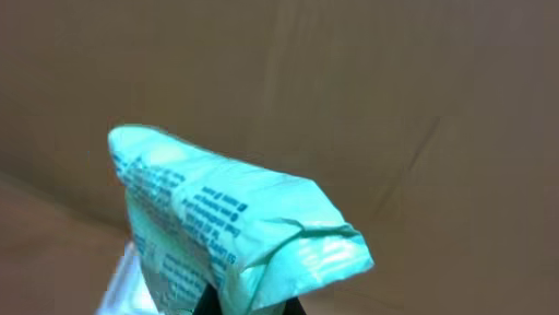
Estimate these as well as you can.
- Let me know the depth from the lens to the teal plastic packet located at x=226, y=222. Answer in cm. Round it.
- Roughly 8 centimetres.
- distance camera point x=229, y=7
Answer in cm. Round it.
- Roughly 26 centimetres from the viewpoint.
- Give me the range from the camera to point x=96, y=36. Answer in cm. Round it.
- It's about 30 centimetres away.
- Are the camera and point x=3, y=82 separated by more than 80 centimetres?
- no
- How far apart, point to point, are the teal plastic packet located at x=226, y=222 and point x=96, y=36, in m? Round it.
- Approximately 0.29 metres.
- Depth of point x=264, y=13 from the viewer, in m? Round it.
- It's 0.26 metres away.
